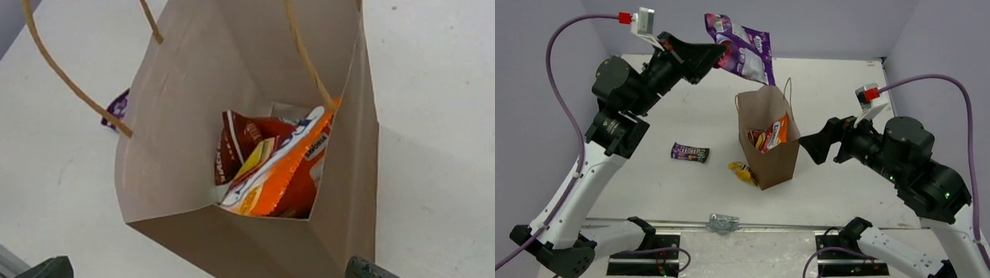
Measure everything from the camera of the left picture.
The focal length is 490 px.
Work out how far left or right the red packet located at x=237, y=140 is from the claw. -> 2.4 cm right.
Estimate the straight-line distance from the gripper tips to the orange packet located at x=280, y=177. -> Roughly 15.7 cm.
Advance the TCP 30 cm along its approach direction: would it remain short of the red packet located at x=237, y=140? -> No.
